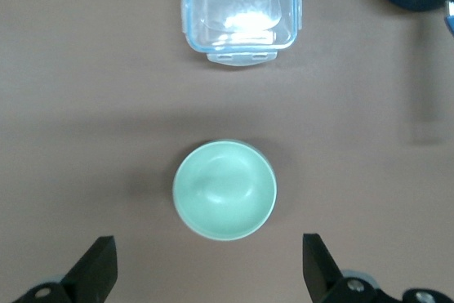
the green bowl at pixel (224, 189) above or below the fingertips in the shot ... above
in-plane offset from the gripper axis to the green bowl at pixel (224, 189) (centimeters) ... right: 0.4, down: 6.4
